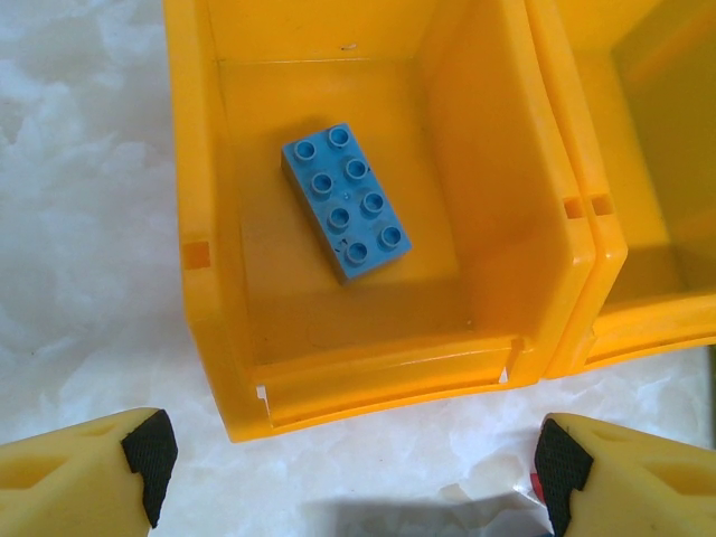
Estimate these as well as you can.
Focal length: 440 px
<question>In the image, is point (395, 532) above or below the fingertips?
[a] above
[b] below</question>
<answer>b</answer>
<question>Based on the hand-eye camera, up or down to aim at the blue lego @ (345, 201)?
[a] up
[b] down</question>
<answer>a</answer>
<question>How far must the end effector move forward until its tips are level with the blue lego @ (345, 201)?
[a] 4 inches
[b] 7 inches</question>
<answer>a</answer>
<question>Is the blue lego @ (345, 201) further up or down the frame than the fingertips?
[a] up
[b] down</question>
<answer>a</answer>
